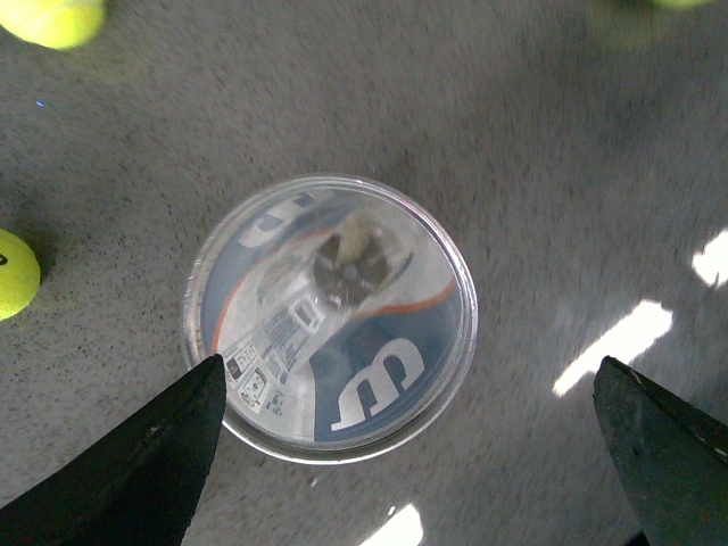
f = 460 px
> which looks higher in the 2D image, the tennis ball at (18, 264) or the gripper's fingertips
The tennis ball at (18, 264)
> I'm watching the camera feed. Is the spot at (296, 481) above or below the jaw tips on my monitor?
Below
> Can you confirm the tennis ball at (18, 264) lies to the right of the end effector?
No
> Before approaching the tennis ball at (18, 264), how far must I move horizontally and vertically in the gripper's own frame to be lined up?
23.5 centimeters left, 6.9 centimeters down
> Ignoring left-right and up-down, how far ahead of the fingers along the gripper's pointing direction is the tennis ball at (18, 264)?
18.4 centimeters
